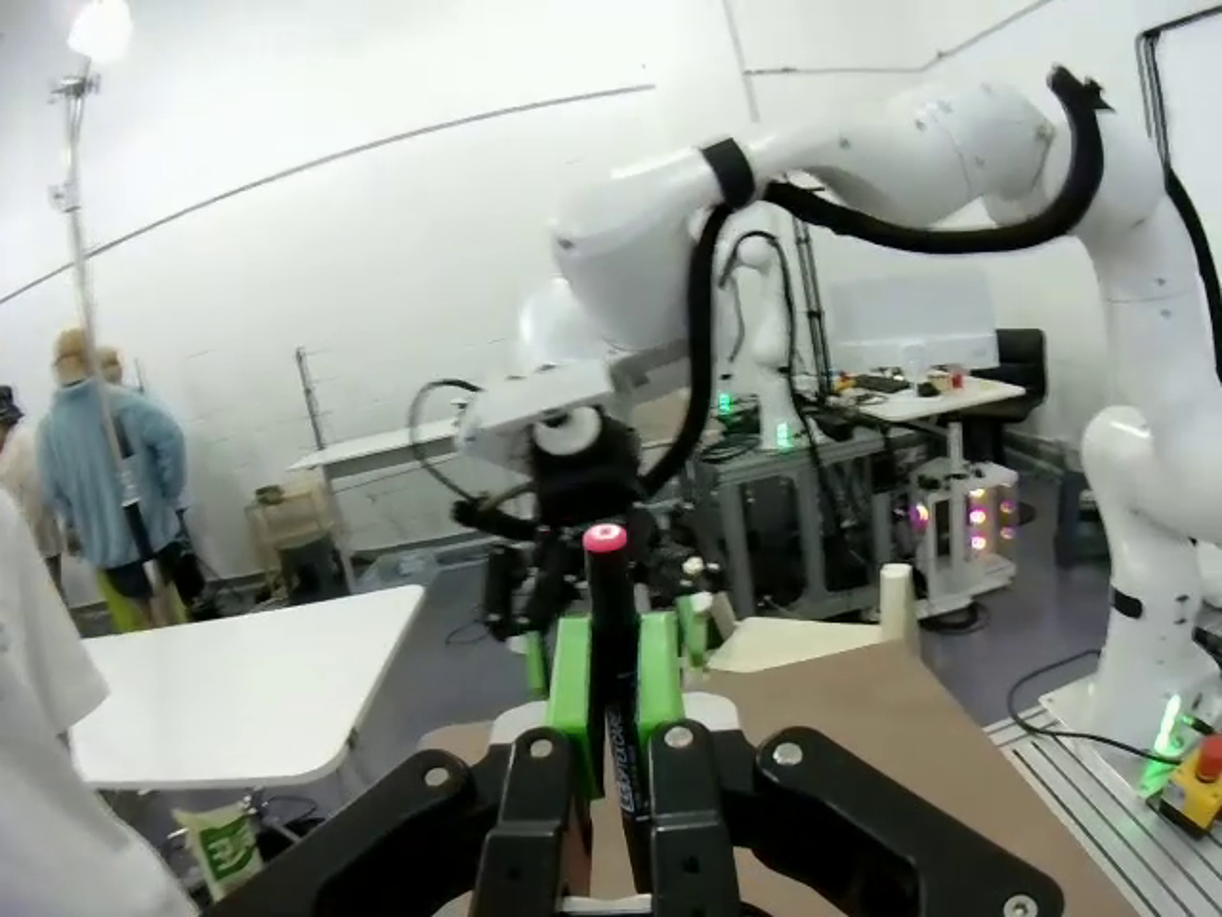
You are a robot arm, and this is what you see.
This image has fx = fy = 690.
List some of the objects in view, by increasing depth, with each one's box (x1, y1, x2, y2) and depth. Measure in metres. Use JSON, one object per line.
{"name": "white table", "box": [71, 586, 424, 791], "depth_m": 0.926}
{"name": "green snack bag", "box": [172, 804, 263, 900], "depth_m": 1.350}
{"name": "white table", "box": [857, 376, 1025, 613], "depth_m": 2.212}
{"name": "black office chair", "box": [962, 329, 1048, 523], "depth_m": 2.791}
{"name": "white table", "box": [286, 418, 456, 590], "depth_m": 3.123}

